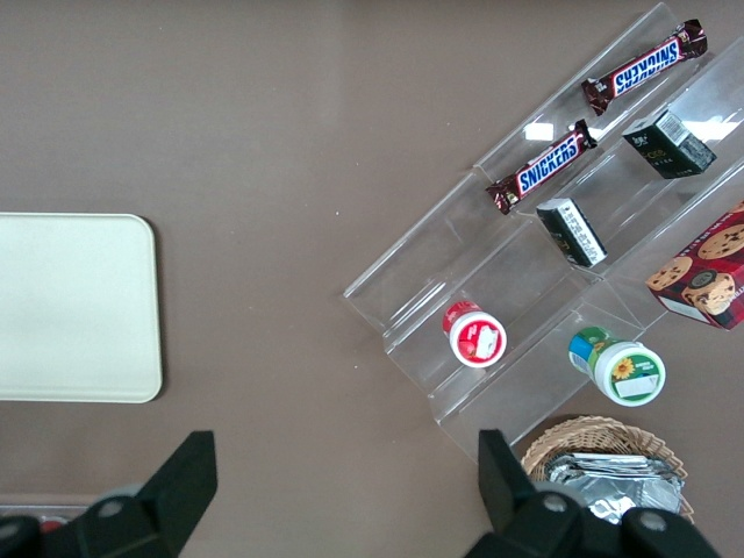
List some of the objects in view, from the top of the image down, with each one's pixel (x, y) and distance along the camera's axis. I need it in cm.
1. chocolate bar: [506, 192]; 50.9 cm
2. chocolate bar: [565, 222]; 43.6 cm
3. clear plastic organizer: [463, 248]; 59.8 cm
4. red white round container: [477, 338]; 40.7 cm
5. green white round container: [628, 373]; 37.9 cm
6. wicker basket: [585, 434]; 61.3 cm

